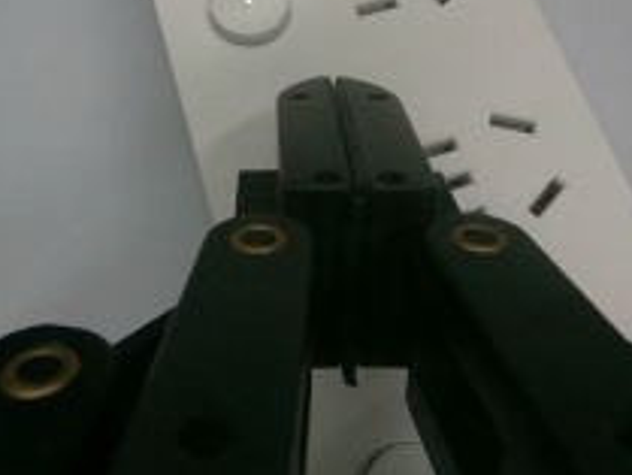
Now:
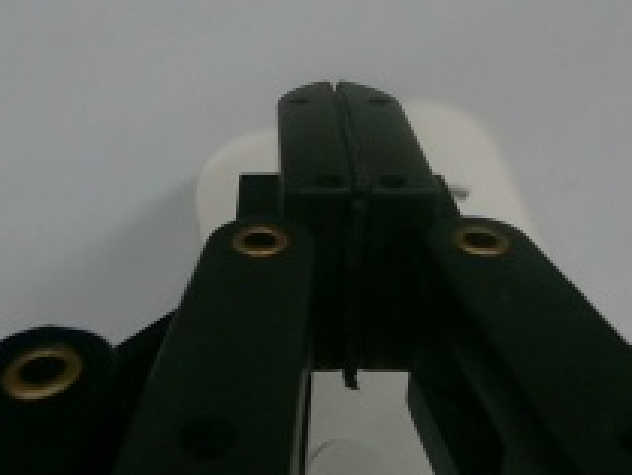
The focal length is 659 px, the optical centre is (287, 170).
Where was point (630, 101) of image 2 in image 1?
out of view
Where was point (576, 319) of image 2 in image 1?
on the gripper
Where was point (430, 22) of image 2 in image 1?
out of view
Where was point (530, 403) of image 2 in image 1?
on the gripper
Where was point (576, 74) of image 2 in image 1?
out of view
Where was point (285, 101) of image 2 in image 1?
on the gripper
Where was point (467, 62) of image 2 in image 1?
out of view
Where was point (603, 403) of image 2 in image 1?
on the gripper
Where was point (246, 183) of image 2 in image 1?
on the gripper
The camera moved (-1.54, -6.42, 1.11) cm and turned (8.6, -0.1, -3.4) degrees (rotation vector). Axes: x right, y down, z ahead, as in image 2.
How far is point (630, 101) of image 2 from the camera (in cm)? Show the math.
Match in image 1: out of view, so can't triangulate
Depth by eye ≈ 19.1 cm
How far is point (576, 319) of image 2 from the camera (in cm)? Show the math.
Match in image 1: it moves with the camera, so can't triangulate
Depth by eye ≈ 6.4 cm
